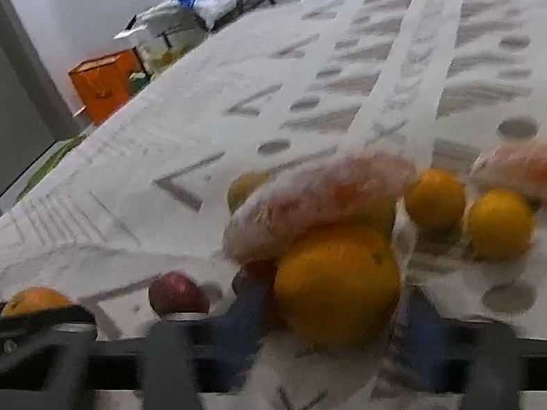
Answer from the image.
To separate the peeled citrus segment near (546, 171) from the peeled pomelo segment near (338, 190) by inserting the gripper between them, on which side of the peeled citrus segment near (546, 171) does it enter in the image, right or left? Format: JSON Answer: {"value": "left"}
If the peeled pomelo segment near (338, 190) drifted to the right in the image and the peeled citrus segment near (546, 171) didn't move, would the two get closer horizontally? Format: JSON Answer: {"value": "yes"}
